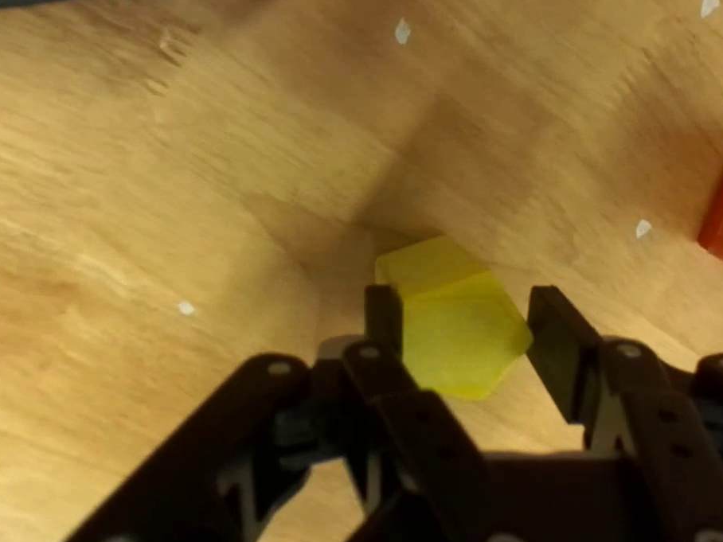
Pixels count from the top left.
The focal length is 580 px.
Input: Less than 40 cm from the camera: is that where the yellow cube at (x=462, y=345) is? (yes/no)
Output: Yes.
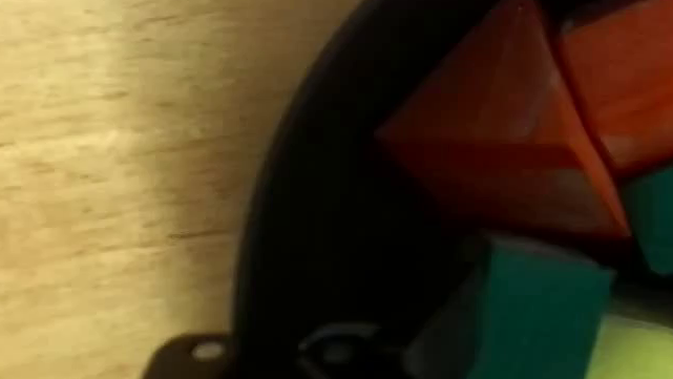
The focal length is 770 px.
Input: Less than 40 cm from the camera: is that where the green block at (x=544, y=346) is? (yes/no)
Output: Yes.
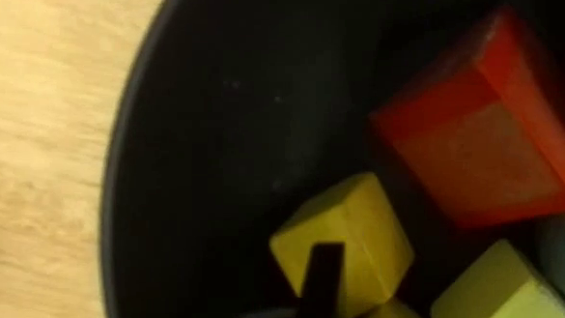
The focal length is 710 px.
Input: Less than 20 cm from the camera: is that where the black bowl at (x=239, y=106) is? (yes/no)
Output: Yes.
